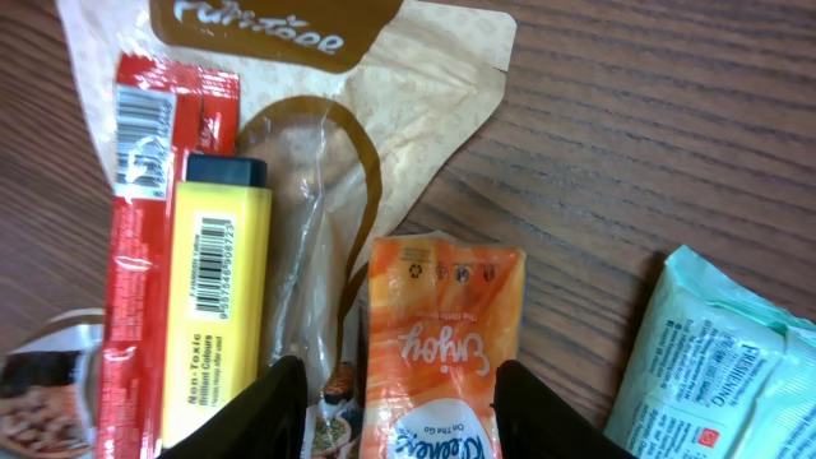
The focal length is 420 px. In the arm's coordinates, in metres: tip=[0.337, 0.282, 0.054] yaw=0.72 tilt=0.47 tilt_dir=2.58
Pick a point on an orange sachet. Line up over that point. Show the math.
Orange sachet: pixel (439, 333)
Where the gripper would land: (412, 358)
Offset right in the image ≈ 0.007 m
Offset up in the image ≈ 0.006 m
Image right, in the arm's axes = (cos(yaw), sin(yaw)) = (cos(0.72), sin(0.72)) = (0.752, 0.659)
Image up, in the arm's axes = (-sin(yaw), cos(yaw)) = (-0.659, 0.752)
Move = offset right × image right + offset up × image up = 0.007 × (0.752, 0.659) + 0.006 × (-0.659, 0.752) = (0.001, 0.009) m
New position = tip + move = (0.337, 0.282) + (0.001, 0.009) = (0.338, 0.291) m
Length of the move = √(0.001² + 0.009²) = 0.009 m
Already lined up (within 0.02 m)? 0.009 < 0.02, so yes
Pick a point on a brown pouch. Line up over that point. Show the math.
Brown pouch: pixel (381, 77)
Where the gripper would land: (412, 358)
Offset right in the image ≈ -0.011 m
Offset up in the image ≈ 0.079 m
Image right, in the arm's axes = (cos(yaw), sin(yaw)) = (cos(0.72), sin(0.72)) = (0.752, 0.659)
Image up, in the arm's axes = (-sin(yaw), cos(yaw)) = (-0.659, 0.752)
Move = offset right × image right + offset up × image up = -0.011 × (0.752, 0.659) + 0.079 × (-0.659, 0.752) = (-0.060, 0.052) m
New position = tip + move = (0.337, 0.282) + (-0.060, 0.052) = (0.277, 0.334) m
Length of the move = √((-0.060)² + 0.052²) = 0.079 m
Already lined up (within 0.02 m)? 0.079 ≥ 0.02, so no
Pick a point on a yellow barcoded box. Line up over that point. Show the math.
Yellow barcoded box: pixel (218, 293)
Where the gripper would land: (412, 358)
Offset right in the image ≈ -0.052 m
Offset up in the image ≈ 0.016 m
Image right, in the arm's axes = (cos(yaw), sin(yaw)) = (cos(0.72), sin(0.72)) = (0.752, 0.659)
Image up, in the arm's axes = (-sin(yaw), cos(yaw)) = (-0.659, 0.752)
Move = offset right × image right + offset up × image up = -0.052 × (0.752, 0.659) + 0.016 × (-0.659, 0.752) = (-0.050, -0.022) m
New position = tip + move = (0.337, 0.282) + (-0.050, -0.022) = (0.287, 0.260) m
Length of the move = √((-0.050)² + (-0.022)²) = 0.055 m
Already lined up (within 0.02 m)? 0.055 ≥ 0.02, so no
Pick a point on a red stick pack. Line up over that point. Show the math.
Red stick pack: pixel (140, 230)
Where the gripper would land: (412, 358)
Offset right in the image ≈ -0.081 m
Offset up in the image ≈ 0.034 m
Image right, in the arm's axes = (cos(yaw), sin(yaw)) = (cos(0.72), sin(0.72)) = (0.752, 0.659)
Image up, in the arm's axes = (-sin(yaw), cos(yaw)) = (-0.659, 0.752)
Move = offset right × image right + offset up × image up = -0.081 × (0.752, 0.659) + 0.034 × (-0.659, 0.752) = (-0.083, -0.028) m
New position = tip + move = (0.337, 0.282) + (-0.083, -0.028) = (0.254, 0.254) m
Length of the move = √((-0.083)² + (-0.028)²) = 0.088 m
Already lined up (within 0.02 m)? 0.088 ≥ 0.02, so no
